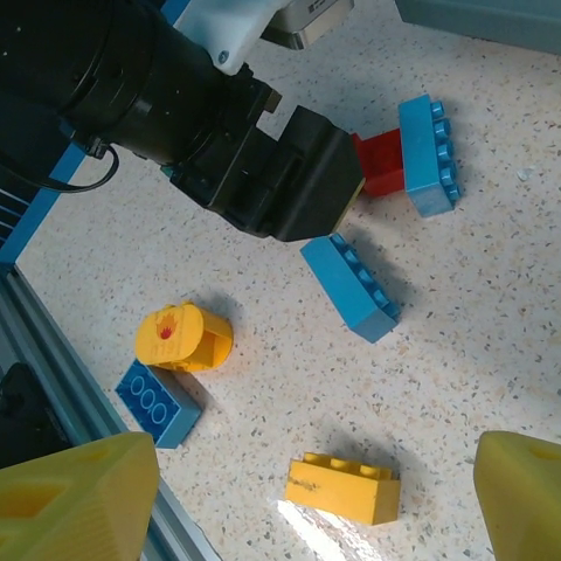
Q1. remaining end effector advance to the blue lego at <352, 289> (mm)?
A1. Something like 153 mm.

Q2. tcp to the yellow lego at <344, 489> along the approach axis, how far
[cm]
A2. Roughly 8.0 cm.

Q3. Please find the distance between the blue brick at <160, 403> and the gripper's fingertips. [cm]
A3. 23.5 cm away.

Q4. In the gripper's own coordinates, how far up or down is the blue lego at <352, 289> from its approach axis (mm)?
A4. The up/down offset of the blue lego at <352, 289> from the tool axis, in gripper coordinates, is 39 mm down.

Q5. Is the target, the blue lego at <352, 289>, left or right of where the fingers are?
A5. Easy: right.

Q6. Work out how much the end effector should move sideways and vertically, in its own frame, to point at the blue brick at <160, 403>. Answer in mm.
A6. To center the blue brick at <160, 403> on the tool axis, the gripper moves 99 mm to the left and 131 mm down.

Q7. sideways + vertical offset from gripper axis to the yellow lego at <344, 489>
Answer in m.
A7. You'd move 0.015 m to the right and 0.107 m down.

